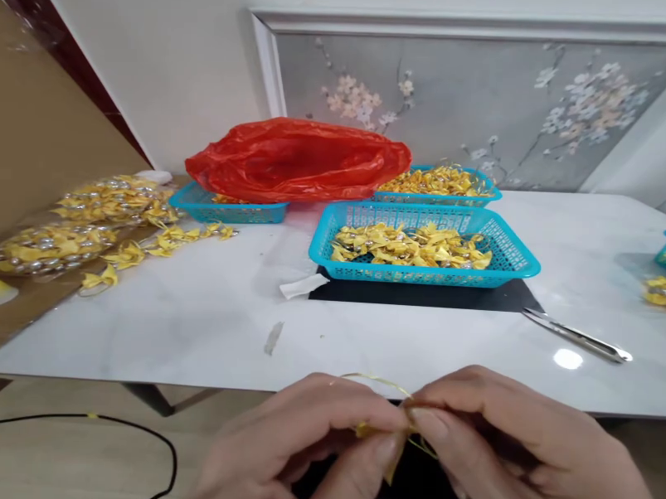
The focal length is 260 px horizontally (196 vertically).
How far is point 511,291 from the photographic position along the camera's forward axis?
1.124 feet

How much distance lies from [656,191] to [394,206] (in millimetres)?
677

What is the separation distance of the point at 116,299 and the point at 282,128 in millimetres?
409

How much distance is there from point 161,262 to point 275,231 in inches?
7.09

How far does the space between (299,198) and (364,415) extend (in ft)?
1.29

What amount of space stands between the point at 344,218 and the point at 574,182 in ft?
1.97

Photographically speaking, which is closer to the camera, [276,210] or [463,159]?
[276,210]

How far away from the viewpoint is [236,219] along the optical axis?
0.49 meters

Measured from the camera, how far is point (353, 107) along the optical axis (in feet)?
1.79

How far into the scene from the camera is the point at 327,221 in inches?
15.55

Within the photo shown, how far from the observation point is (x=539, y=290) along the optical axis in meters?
0.36

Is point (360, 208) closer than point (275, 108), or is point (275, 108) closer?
point (360, 208)

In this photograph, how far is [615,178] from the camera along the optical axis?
0.59m

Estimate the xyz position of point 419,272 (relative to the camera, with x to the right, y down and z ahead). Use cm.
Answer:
(11.0, 3.9, 32.9)

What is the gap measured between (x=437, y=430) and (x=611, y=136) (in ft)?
2.59

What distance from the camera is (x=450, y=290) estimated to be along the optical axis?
34.4 cm

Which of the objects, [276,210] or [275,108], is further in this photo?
[275,108]

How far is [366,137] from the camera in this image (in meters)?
0.46

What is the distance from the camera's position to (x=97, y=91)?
567 millimetres

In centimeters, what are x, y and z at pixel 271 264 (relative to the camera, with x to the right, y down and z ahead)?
(-9.1, 2.9, 39.8)

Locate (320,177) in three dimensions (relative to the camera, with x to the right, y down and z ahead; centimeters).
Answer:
(-1.9, -15.6, 43.6)
